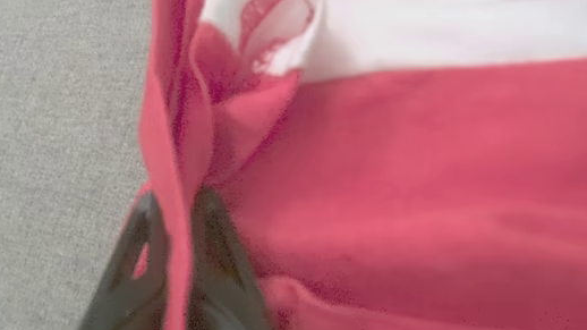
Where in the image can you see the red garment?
(522, 197)

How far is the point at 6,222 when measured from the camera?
20.7cm

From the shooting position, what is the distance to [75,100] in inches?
8.46

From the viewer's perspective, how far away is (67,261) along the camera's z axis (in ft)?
0.606

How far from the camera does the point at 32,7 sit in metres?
0.260

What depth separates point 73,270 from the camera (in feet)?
0.598

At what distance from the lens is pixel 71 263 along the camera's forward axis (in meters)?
0.183

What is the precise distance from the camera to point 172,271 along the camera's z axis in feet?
0.266

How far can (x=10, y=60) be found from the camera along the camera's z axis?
250mm
